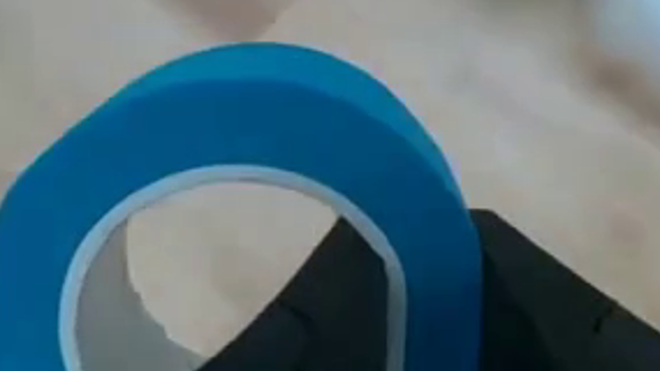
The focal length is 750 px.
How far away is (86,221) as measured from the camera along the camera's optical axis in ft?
0.30

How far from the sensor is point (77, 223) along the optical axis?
91 millimetres

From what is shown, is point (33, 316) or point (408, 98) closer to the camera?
point (33, 316)

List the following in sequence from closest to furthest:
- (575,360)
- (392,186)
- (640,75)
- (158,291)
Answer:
(575,360), (392,186), (640,75), (158,291)

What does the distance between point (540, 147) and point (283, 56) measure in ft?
0.56

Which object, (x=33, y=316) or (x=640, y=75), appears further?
(x=640, y=75)

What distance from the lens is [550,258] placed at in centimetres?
8.6

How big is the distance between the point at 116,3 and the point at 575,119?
0.576 ft

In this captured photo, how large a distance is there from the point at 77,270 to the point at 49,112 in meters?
0.22

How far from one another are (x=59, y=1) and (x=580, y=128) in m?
0.20

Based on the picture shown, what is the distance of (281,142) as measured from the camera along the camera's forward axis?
0.09m

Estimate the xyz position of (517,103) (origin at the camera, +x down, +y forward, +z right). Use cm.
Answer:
(-2.8, 25.1, 6.3)

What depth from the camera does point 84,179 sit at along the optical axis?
0.09 m

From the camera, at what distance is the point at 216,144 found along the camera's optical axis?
0.09 metres

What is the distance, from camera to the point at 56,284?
93 millimetres

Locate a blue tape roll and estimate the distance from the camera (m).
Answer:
[225,235], 0.271 m

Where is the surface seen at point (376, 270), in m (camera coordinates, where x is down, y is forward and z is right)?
(0.009, 0.085, 0.005)

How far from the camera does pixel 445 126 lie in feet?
0.84
